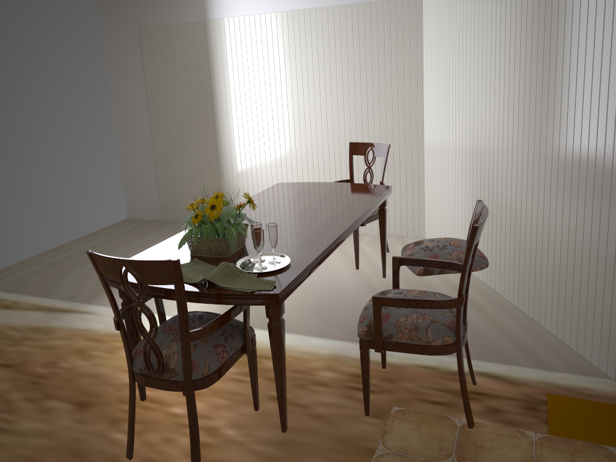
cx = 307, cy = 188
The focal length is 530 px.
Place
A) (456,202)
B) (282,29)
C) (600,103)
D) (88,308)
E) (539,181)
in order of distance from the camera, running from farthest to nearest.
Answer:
(282,29) → (456,202) → (88,308) → (539,181) → (600,103)

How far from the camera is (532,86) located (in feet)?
9.26

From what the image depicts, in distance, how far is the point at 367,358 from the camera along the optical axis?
189cm

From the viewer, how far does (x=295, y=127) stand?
187 inches

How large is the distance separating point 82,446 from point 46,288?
2.01 meters

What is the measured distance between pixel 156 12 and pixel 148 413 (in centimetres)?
384

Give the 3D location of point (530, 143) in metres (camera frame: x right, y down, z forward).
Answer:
(1.21, -0.24, 2.89)

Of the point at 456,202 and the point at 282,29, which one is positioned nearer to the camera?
the point at 456,202

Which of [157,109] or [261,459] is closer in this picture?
[261,459]

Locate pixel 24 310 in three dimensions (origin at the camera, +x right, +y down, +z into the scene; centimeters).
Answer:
(-189, 81, 355)

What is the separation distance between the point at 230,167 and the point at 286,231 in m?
2.86

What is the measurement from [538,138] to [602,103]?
50 centimetres

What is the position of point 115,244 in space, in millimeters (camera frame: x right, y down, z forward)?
(-1755, 512, 4855)

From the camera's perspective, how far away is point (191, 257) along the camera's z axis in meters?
2.08

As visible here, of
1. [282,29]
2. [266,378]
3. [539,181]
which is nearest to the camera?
[266,378]

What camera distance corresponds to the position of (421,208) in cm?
449

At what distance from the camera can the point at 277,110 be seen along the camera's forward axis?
4790 mm

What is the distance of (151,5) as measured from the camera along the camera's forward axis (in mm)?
5042

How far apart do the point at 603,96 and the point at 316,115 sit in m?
2.65

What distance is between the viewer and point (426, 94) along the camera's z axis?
421 centimetres

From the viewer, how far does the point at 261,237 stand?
1881 mm

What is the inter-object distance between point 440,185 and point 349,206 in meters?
1.64
